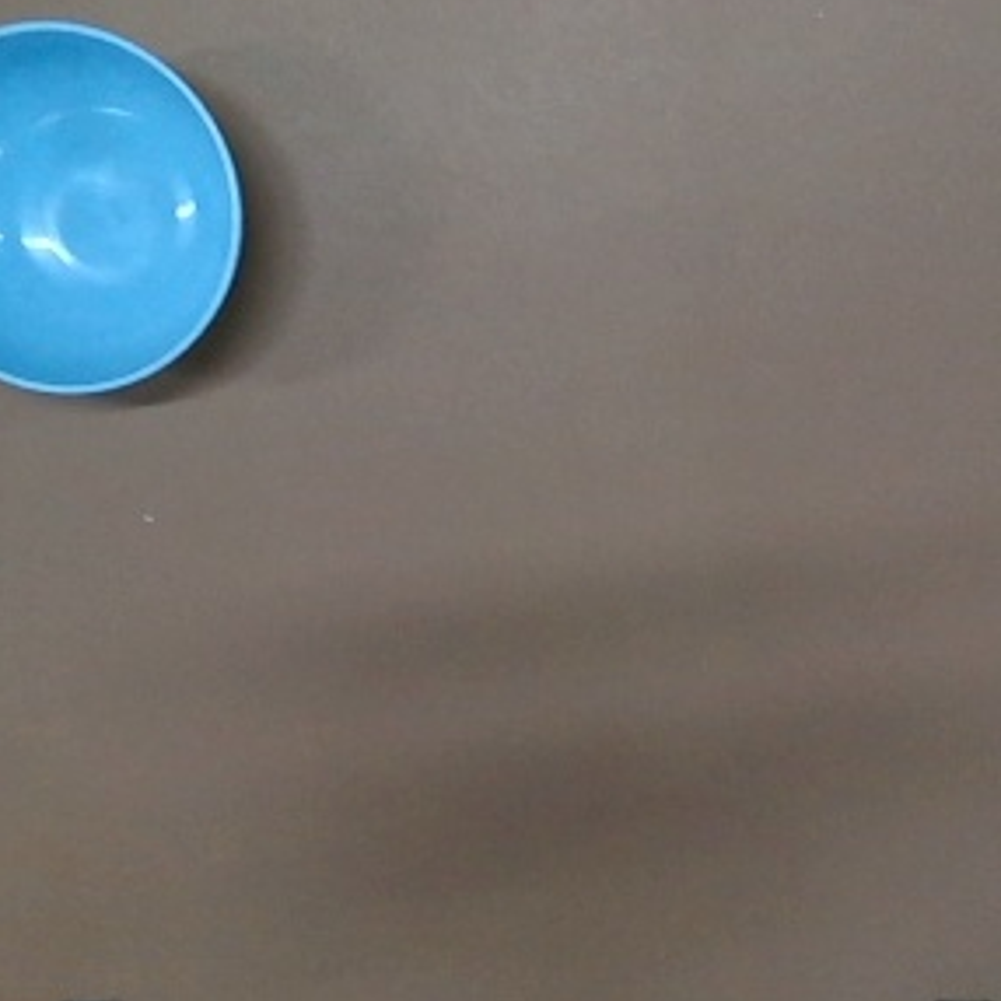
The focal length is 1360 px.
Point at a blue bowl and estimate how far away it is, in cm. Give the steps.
Location: (61, 197)
Edges: (59, 22), (59, 390)
Size in pixels = 390 − 22 = 368 px
True size ≈ 13.7 cm
Depth = focal length × true size ÷ size in pixels = 1360 × 13.7 ÷ 368 = 50.6 cm
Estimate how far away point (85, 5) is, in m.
0.54
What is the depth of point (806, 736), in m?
0.59
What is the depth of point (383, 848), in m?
0.60
